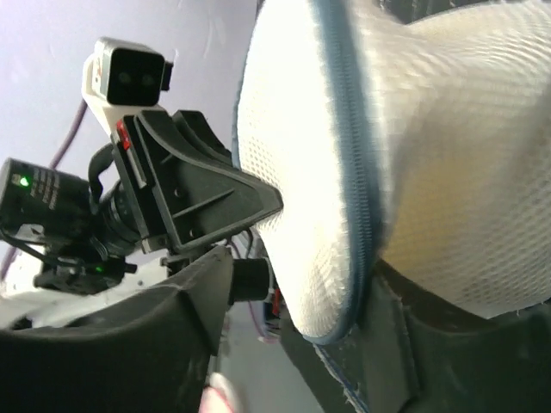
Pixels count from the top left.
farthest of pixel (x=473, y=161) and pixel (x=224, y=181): pixel (x=224, y=181)
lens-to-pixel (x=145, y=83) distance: 28.8cm
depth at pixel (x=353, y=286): 11.7cm
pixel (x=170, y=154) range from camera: 26.0cm
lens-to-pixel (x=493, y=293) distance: 14.8cm
